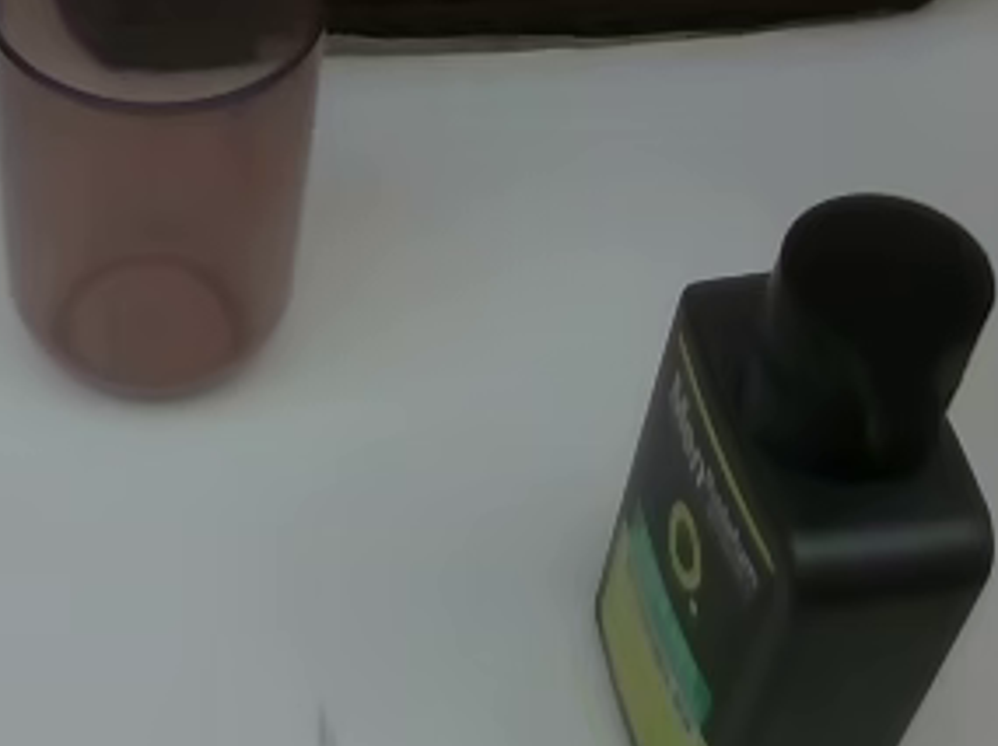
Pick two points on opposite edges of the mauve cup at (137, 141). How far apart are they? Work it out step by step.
True size: about 6.3 cm
Edges: (0, 156), (310, 123)
Apparent size = sqrt((310 - 0)^2 + (156 - 123)^2) = 312 px
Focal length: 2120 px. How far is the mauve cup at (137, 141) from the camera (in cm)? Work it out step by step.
Distance from the camera = focal length * true size / apparent size = 2120 * 6.3 / 312 = 42.8 cm
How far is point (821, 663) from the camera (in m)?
0.346
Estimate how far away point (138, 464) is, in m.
0.461
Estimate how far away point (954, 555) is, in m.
0.329
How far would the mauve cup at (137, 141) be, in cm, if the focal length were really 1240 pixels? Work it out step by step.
Distance from the camera = focal length * true size / apparent size = 1240 * 6.3 / 312 = 25.0 cm
